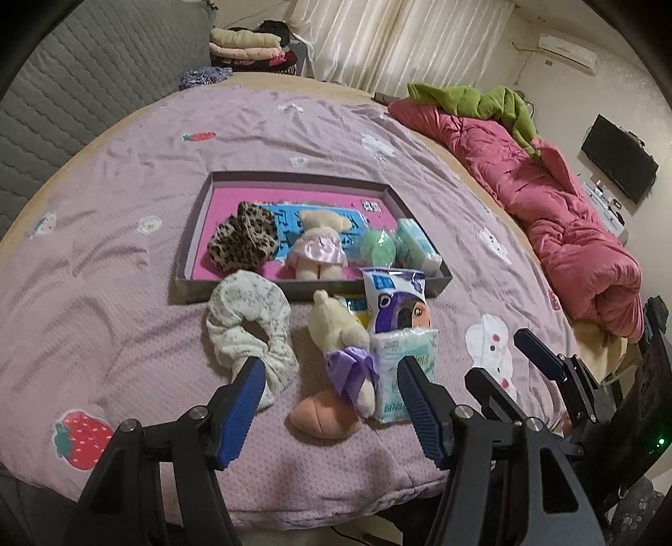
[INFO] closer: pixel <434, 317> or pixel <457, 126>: Pixel <434, 317>
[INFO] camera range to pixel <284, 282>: 231 mm
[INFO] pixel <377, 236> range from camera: 294 mm
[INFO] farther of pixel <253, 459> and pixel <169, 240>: Pixel <169, 240>
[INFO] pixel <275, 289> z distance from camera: 225 mm
